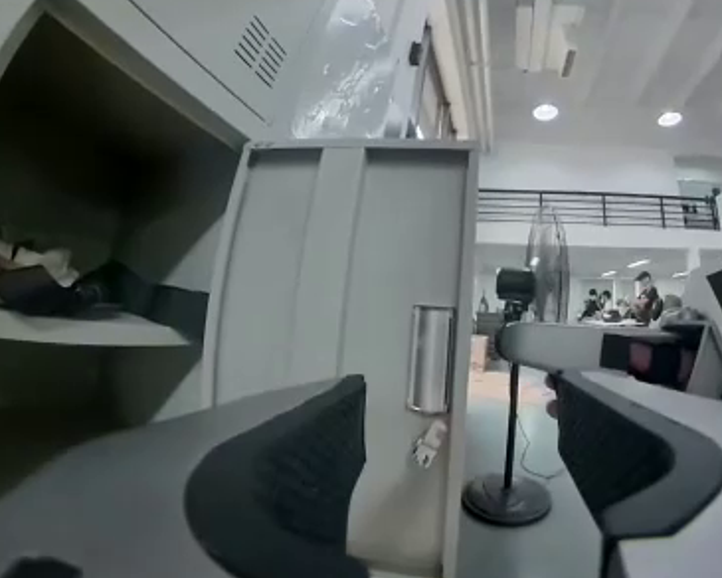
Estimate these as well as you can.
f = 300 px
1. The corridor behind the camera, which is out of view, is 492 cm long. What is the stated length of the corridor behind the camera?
The stated length of the corridor is 492 cm.
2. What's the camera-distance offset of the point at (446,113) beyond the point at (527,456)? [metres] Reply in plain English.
The point at (446,113) sits 2.89 m further back.
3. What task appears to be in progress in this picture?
The gripper appears to be opening or closing the door of a metal cabinet.
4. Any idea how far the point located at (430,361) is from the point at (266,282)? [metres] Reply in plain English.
Roughly 0.17 m in a straight line.
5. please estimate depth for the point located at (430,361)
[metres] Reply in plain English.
0.25 m or so.
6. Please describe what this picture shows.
The picture shows a gripper with two dark jaws in front of an open grey metal cabinet, with a standing fan and several people in a large white room in the background.
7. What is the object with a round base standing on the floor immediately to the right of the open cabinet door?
A pedestal fan
